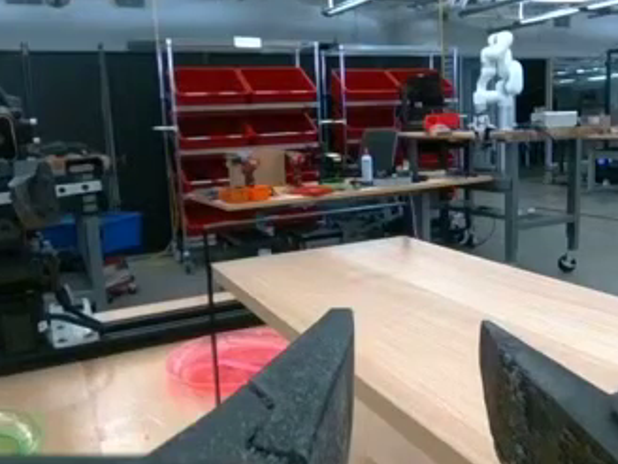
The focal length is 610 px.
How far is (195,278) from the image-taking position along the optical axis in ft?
12.448

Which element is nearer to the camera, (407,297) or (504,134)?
(407,297)

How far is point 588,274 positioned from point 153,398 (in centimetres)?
363.5

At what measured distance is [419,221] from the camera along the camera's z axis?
151.39 inches

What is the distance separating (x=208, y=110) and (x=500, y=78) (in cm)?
181.9

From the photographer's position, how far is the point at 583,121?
3836 mm

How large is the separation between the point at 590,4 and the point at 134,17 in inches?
155.46

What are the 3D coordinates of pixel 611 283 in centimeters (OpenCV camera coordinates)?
(180.4, 30.9, 351.4)

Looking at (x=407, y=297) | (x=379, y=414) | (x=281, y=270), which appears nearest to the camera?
(x=379, y=414)

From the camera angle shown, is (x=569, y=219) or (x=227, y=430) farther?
(x=569, y=219)

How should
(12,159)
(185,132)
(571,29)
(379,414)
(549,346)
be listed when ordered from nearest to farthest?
(379,414)
(549,346)
(12,159)
(185,132)
(571,29)

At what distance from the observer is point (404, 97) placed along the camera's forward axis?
14.073 ft

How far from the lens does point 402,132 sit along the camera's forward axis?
3.951 meters

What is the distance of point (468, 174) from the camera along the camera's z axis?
12.301ft

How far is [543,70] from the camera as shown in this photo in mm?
5304

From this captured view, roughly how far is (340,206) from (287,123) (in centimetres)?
101.1

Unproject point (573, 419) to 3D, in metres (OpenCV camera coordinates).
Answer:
(0.030, 0.021, 0.066)

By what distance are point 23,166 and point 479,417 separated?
468mm

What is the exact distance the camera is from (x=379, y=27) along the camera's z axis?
17.745 ft

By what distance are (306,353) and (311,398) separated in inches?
0.58

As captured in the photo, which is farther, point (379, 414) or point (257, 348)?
point (257, 348)

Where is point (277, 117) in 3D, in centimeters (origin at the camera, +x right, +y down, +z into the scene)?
(-20.2, -77.3, 415.6)

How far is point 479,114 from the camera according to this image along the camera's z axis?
3.496 metres
